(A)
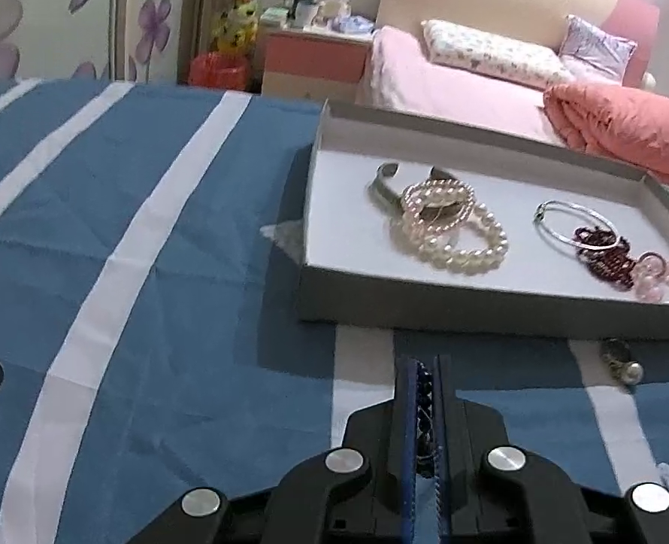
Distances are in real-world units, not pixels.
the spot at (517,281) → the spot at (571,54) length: 217.0 centimetres
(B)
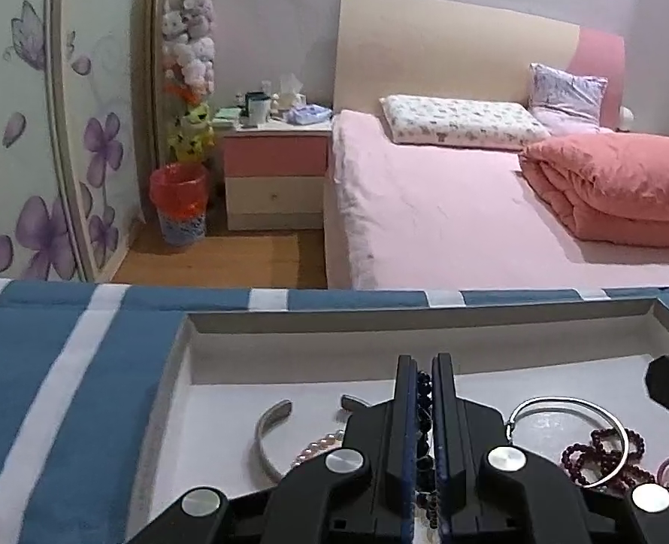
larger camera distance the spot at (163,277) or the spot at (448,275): The spot at (163,277)
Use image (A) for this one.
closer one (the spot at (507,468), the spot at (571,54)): The spot at (507,468)
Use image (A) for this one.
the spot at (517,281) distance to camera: 26.6 centimetres
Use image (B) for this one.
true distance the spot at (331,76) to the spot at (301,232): 72.5 centimetres
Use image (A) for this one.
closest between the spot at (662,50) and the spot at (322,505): The spot at (322,505)
